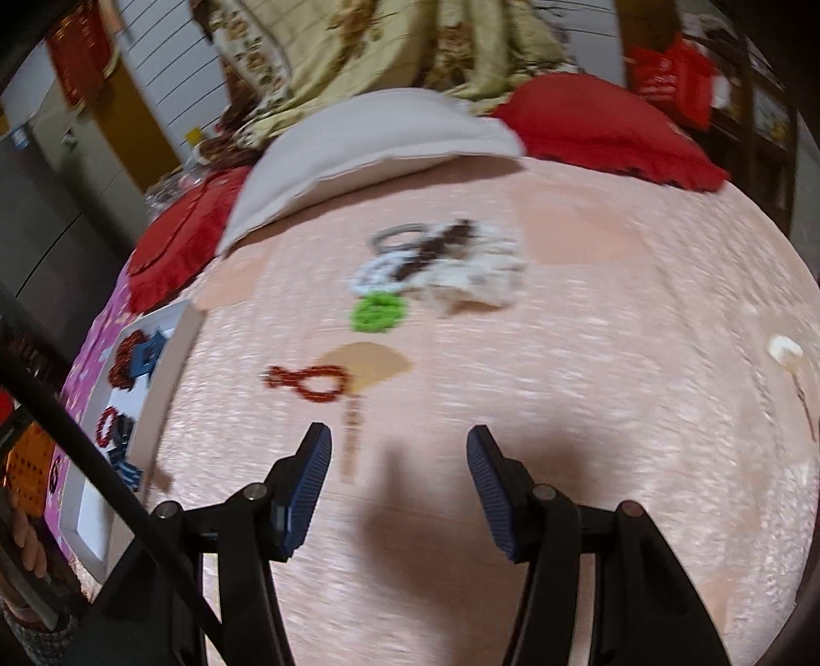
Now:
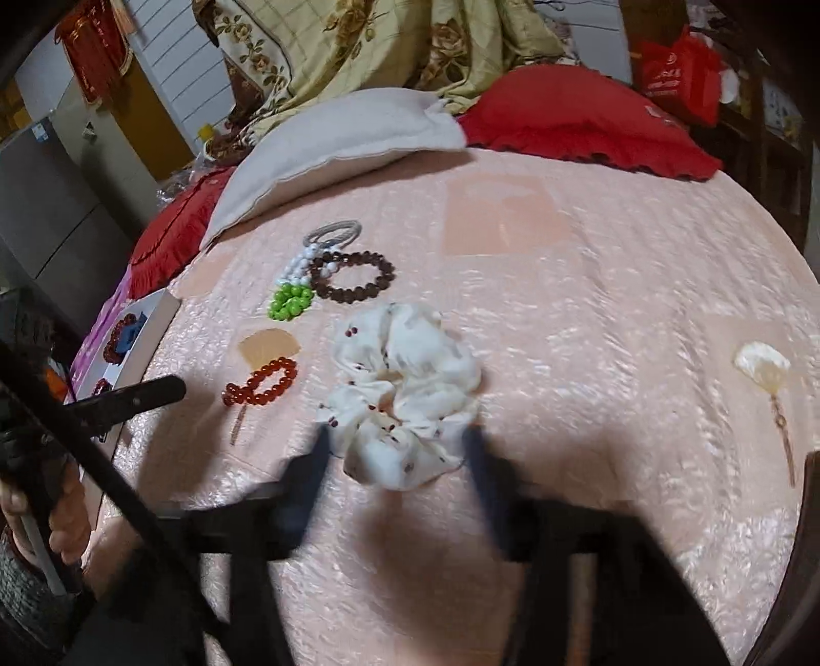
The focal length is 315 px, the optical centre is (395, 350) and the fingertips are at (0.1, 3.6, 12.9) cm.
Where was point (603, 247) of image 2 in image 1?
[666, 259]
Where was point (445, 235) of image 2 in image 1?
[530, 243]
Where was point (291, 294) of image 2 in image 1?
[379, 302]
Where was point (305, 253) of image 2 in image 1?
[383, 257]
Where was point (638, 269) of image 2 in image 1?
[694, 279]
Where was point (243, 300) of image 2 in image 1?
[302, 310]
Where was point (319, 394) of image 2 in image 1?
[461, 414]
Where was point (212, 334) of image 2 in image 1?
[268, 351]
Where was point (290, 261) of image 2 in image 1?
[361, 266]
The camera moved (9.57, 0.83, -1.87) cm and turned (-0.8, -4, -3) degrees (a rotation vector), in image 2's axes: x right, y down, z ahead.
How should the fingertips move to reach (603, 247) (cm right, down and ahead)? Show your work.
Same point in image 1: (666, 259)
Lens distortion: too large to triangulate
Depth ≈ 19.0 cm
Right of the camera ≈ 15.7 cm
Down from the camera ≈ -7.8 cm
Offset = (right, down, depth) − fingertips = (15.7, -7.8, 19.0) − (0.1, 3.6, 12.9) = (15.6, -11.4, 6.1) cm
Between the fingers? no
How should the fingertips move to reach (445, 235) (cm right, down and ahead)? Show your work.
Same point in image 1: (530, 243)
Lens distortion: too large to triangulate
Depth ≈ 25.0 cm
Right of the camera ≈ 4.2 cm
Down from the camera ≈ -9.7 cm
Offset = (right, down, depth) − fingertips = (4.2, -9.7, 25.0) − (0.1, 3.6, 12.9) = (4.1, -13.3, 12.1) cm
Between the fingers? no
